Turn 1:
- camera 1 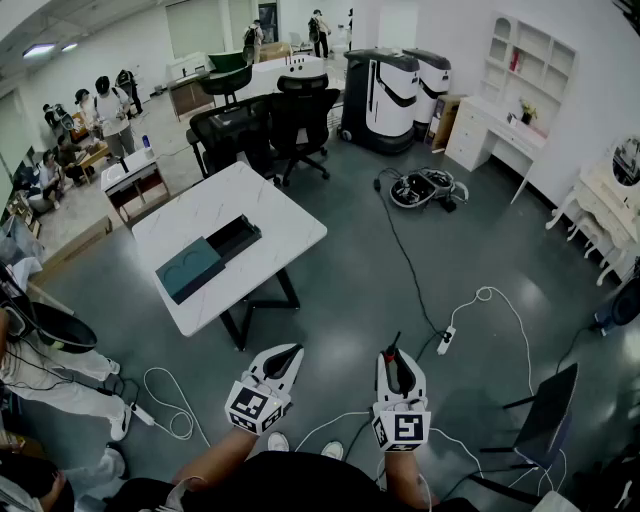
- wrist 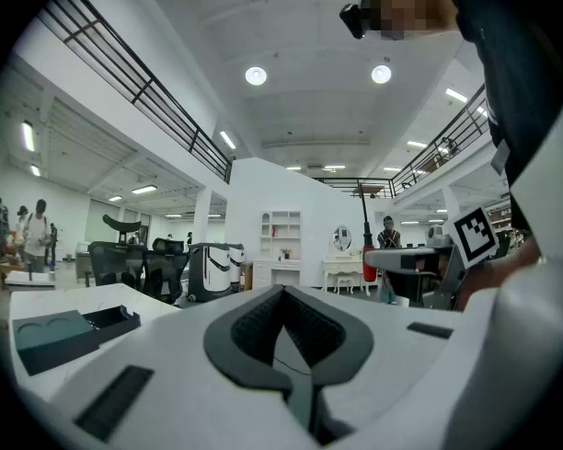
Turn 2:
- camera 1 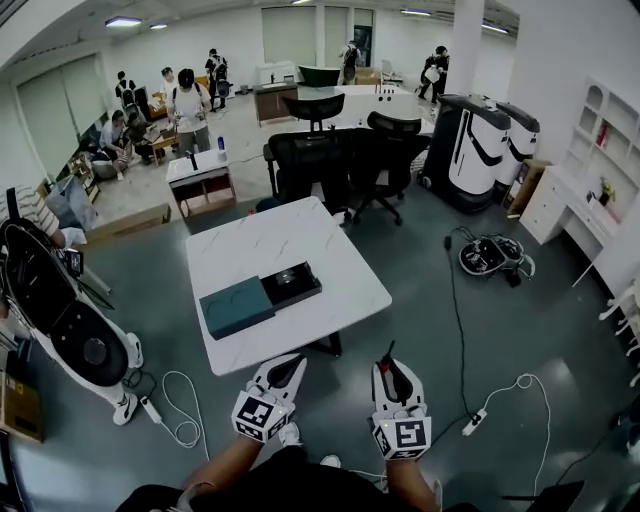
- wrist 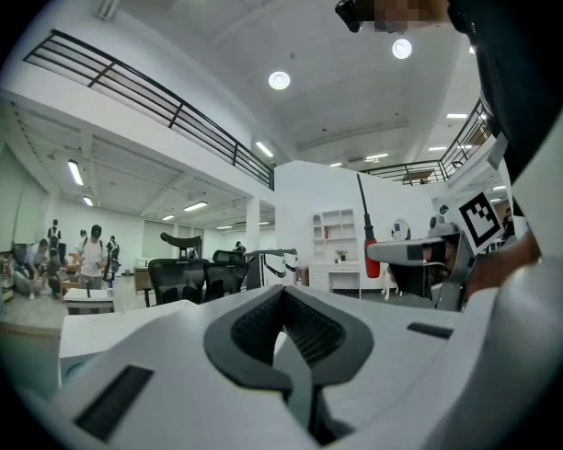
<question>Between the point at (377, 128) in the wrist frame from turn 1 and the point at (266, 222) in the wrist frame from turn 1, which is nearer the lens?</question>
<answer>the point at (266, 222) in the wrist frame from turn 1</answer>
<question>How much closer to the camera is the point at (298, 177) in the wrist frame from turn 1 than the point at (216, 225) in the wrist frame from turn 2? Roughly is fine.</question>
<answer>2.9 m</answer>
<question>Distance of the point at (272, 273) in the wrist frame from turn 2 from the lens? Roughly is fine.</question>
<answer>~2.4 m</answer>
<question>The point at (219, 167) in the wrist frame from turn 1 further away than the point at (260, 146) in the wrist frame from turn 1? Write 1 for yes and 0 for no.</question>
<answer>0</answer>
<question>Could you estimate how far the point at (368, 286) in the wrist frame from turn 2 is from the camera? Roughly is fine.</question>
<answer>~2.5 m</answer>
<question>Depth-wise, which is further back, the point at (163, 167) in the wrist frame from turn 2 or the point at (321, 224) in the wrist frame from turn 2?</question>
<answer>the point at (321, 224) in the wrist frame from turn 2</answer>
